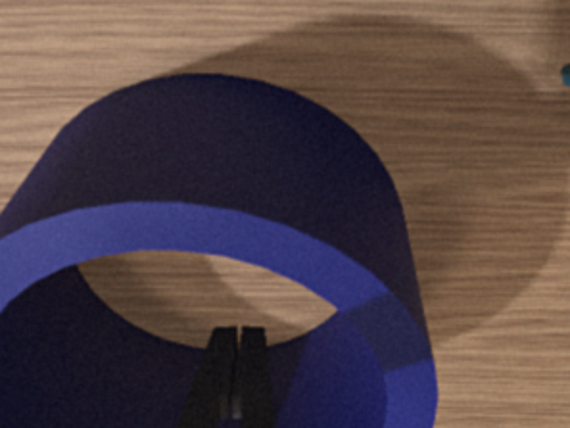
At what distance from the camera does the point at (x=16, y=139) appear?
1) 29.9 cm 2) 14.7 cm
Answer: 2) 14.7 cm
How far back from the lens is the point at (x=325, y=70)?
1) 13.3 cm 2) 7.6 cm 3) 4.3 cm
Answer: 1) 13.3 cm
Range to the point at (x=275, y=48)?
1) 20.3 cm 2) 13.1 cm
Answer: 2) 13.1 cm
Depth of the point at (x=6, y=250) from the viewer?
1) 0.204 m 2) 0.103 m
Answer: 2) 0.103 m
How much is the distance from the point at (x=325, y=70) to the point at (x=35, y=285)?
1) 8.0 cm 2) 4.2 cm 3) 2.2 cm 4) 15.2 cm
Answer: 1) 8.0 cm
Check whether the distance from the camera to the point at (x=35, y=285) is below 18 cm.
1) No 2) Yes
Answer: 2) Yes
